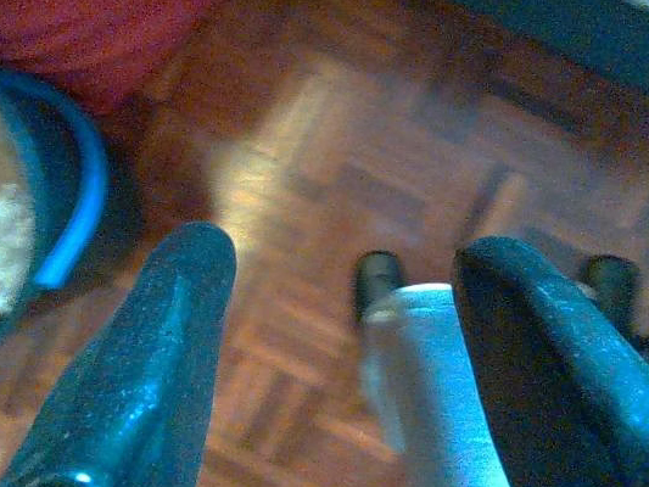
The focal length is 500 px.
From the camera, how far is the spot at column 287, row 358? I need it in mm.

657 mm.

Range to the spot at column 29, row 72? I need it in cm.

44.3 cm.

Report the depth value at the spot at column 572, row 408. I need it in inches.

2.4 in.

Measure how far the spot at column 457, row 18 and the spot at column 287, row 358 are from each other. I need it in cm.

48.9 cm.

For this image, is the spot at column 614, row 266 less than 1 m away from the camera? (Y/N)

Y.

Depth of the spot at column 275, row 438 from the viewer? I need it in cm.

66.7 cm.

